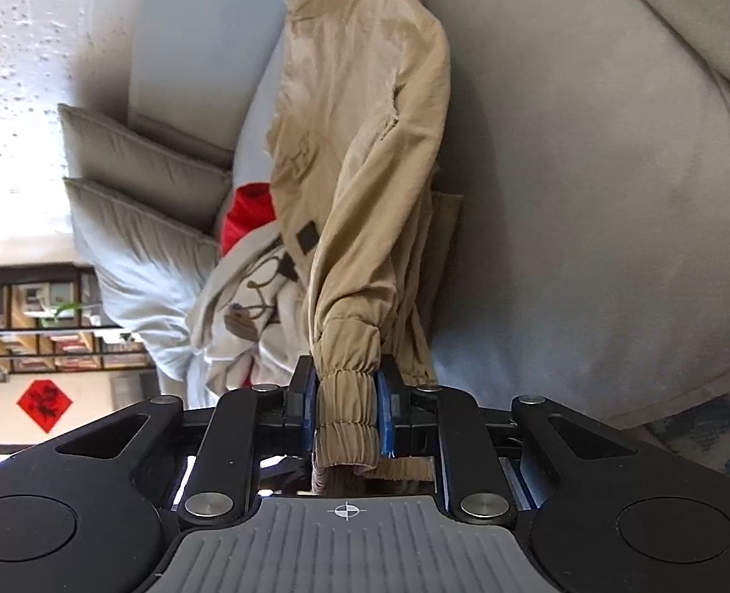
pixel column 247, row 170 depth (from camera): 81.7 cm
pixel column 124, row 428 to pixel column 501, row 9 dist: 30.5 cm
depth excess of pixel column 548, row 282 over pixel column 124, row 428: 15.1 cm
